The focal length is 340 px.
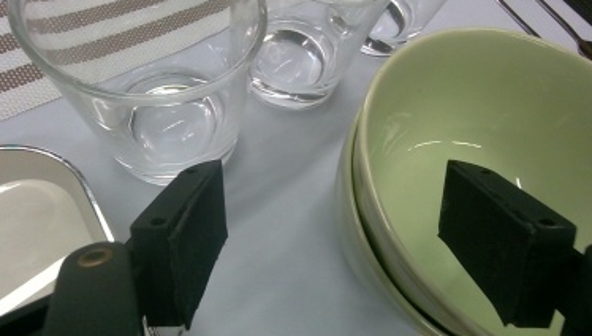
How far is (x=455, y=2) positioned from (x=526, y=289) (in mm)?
273

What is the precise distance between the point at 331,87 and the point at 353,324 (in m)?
0.13

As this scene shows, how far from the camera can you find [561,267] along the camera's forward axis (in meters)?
0.07

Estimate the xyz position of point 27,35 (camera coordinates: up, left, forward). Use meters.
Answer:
(0.036, 0.074, 0.093)

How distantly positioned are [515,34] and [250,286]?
6.20 inches

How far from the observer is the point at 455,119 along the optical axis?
16.6cm

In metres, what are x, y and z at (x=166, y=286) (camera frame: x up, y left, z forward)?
(-0.024, 0.026, 0.069)

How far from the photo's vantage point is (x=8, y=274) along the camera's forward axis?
13.6cm

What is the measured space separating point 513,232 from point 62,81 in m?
0.12

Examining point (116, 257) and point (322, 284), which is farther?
point (322, 284)

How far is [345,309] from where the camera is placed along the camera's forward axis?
0.539 feet

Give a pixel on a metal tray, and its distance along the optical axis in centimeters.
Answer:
(11, 210), 14.4 centimeters

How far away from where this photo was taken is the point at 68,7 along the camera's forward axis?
0.12m

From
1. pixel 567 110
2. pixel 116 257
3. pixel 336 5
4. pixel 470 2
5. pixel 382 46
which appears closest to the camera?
pixel 116 257

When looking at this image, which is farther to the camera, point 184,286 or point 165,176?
point 165,176

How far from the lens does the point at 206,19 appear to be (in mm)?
213

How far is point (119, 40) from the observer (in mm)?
193

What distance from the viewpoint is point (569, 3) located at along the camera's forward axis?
0.31 meters
